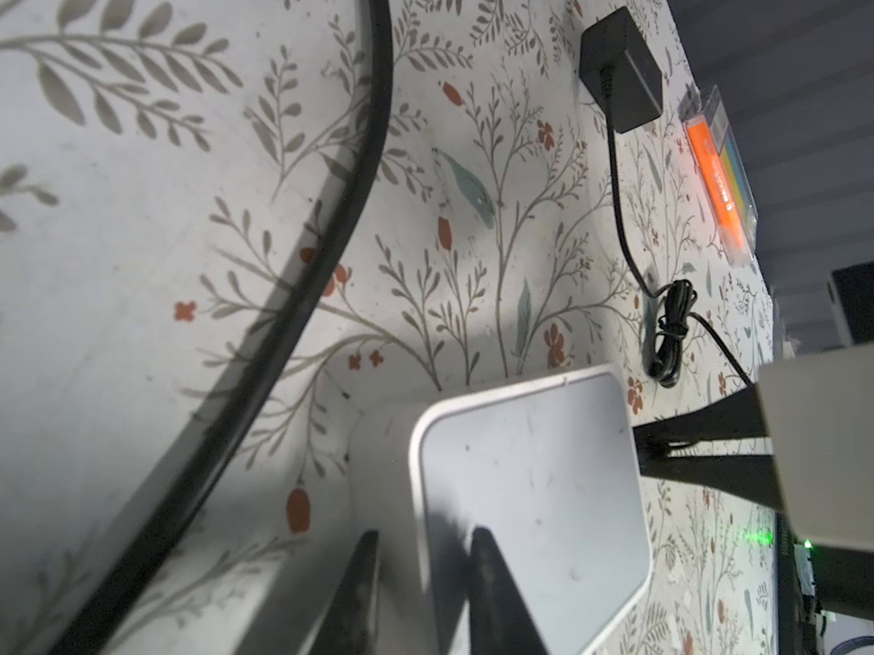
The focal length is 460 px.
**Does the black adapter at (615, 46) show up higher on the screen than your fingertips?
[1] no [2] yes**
2

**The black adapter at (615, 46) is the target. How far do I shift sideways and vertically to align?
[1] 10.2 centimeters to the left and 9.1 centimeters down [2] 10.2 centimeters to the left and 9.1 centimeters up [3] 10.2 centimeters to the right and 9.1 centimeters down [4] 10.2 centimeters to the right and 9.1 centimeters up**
4

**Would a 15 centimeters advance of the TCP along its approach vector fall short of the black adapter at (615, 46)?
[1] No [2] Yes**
2

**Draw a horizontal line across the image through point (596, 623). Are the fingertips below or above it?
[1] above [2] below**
1

